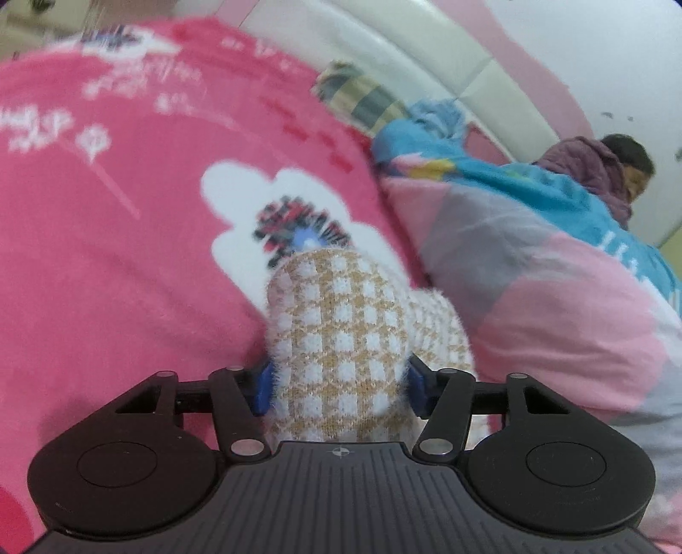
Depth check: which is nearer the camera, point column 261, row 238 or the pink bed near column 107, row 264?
The pink bed near column 107, row 264.
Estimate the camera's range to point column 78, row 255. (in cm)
13.8 cm.
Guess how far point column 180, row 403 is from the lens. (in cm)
7.7 cm.
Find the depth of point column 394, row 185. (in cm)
42.5 cm.
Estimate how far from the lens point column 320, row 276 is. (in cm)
12.8 cm.
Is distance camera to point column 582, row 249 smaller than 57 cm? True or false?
True.
